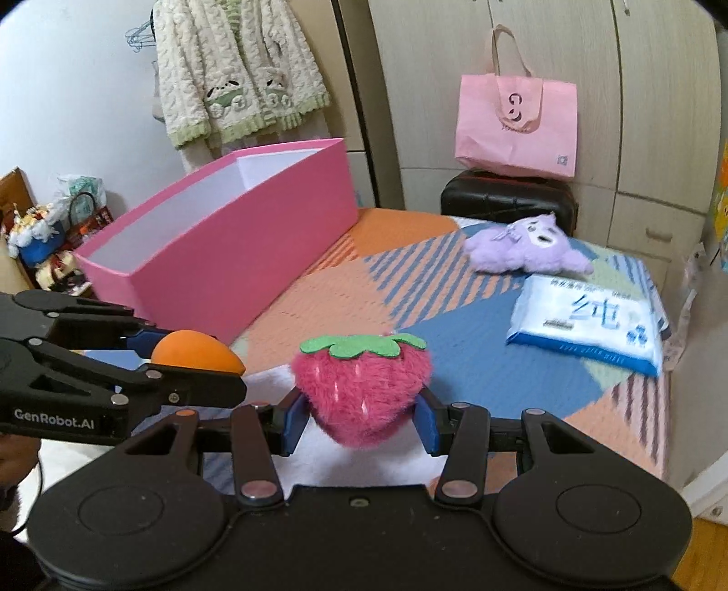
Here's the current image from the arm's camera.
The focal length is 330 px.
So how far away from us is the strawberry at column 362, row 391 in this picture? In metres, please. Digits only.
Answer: 0.117
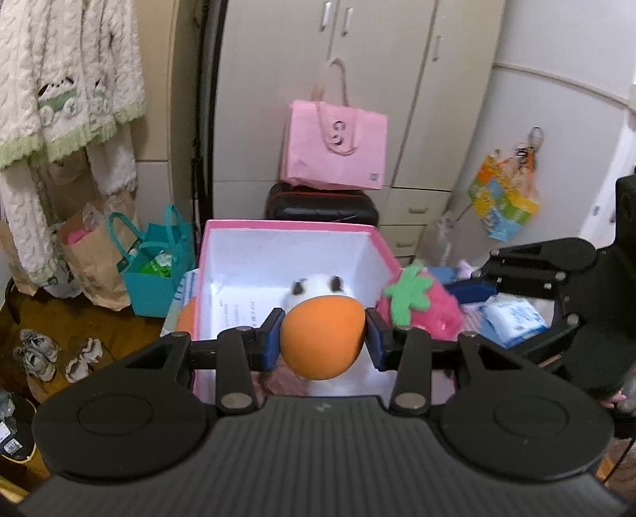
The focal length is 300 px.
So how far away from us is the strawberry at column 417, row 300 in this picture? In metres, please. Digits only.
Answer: 0.166
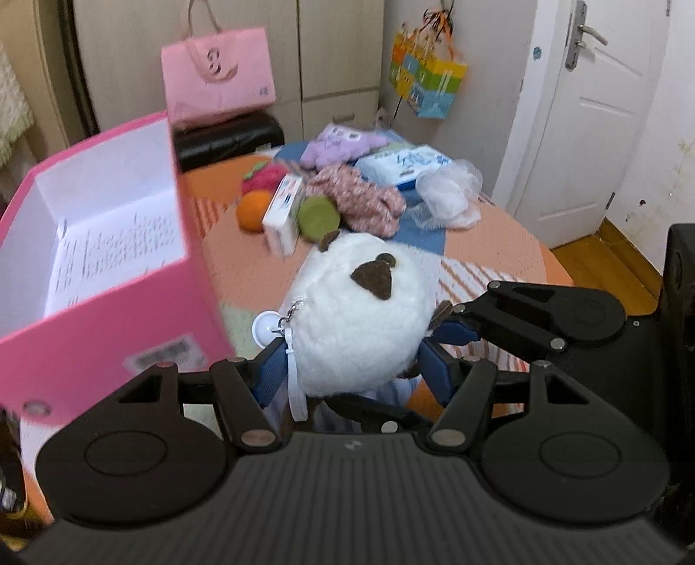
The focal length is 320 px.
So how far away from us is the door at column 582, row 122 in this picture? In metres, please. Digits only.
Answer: 0.774
